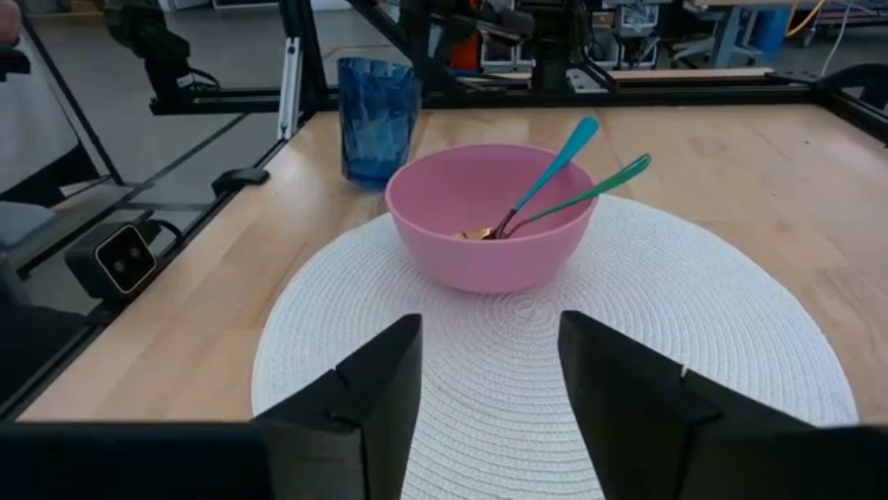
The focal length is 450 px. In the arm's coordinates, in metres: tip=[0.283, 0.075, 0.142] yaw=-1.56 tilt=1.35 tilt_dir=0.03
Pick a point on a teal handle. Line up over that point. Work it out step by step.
Teal handle: pixel (564, 150)
Spot straight below the gripper: below the image
Error right in the image: about 0.077 m
Error up in the image: about 0.254 m
Image right, in the arm's axes = (cos(yaw), sin(yaw)) = (cos(-1.56), sin(-1.56)) = (0.011, -1.000)
Image up, in the arm's axes = (-sin(yaw), cos(yaw)) = (1.000, 0.011)
Move = error right * image right + error up * image up = 0.077 * (0.011, -1.000) + 0.254 * (1.000, 0.011) = (0.255, -0.074) m
Target = tip + move = (0.283, 0.075) + (0.255, -0.074) = (0.538, 0.001) m
Length of the move = sqrt(0.255^2 + (-0.074)^2) = 0.266 m
Lined up before moving (within 0.02 m)? 0.266 >= 0.02, so no
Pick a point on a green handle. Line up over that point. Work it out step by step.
Green handle: pixel (620, 177)
Spot straight below the gripper: below the image
Error right in the image: about 0.097 m
Error up in the image: about 0.185 m
Image right, in the arm's axes = (cos(yaw), sin(yaw)) = (cos(-1.56), sin(-1.56)) = (0.011, -1.000)
Image up, in the arm's axes = (-sin(yaw), cos(yaw)) = (1.000, 0.011)
Move = error right * image right + error up * image up = 0.097 * (0.011, -1.000) + 0.185 * (1.000, 0.011) = (0.186, -0.095) m
Target = tip + move = (0.283, 0.075) + (0.186, -0.095) = (0.469, -0.020) m
Length of the move = sqrt(0.186^2 + (-0.095)^2) = 0.209 m
Lined up before moving (within 0.02 m)? 0.209 >= 0.02, so no
